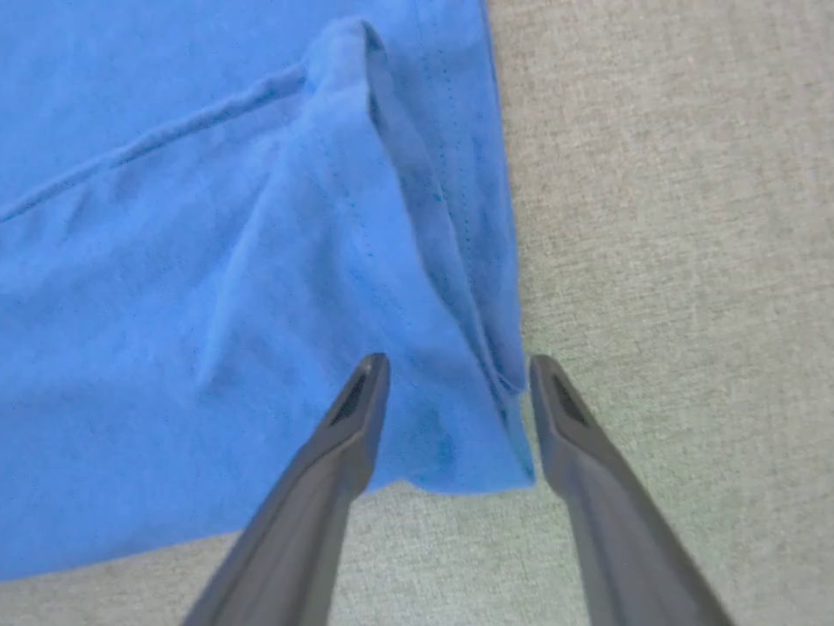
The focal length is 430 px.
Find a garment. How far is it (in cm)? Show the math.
Position in the image: (151, 309)
Endpoints: (163, 125), (235, 528)
Size in pixels = sqrt((235 - 163)^2 + (528 - 125)^2) = 409 px
Actual size: about 11.5 cm
Distance = focal length * actual size / size in pixels = 430 * 11.5 / 409 = 12.1 cm
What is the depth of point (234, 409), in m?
0.117
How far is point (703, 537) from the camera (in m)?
0.115
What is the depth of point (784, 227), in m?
0.115
